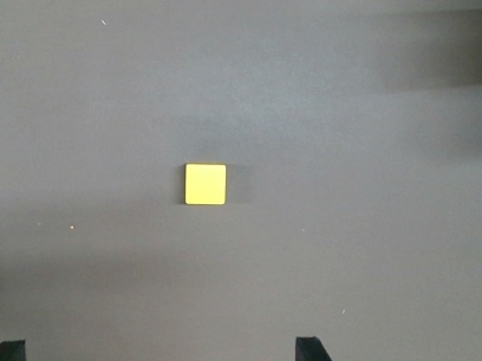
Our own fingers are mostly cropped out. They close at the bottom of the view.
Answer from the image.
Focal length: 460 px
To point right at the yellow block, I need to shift 3 centimetres to the right and 2 centimetres up.
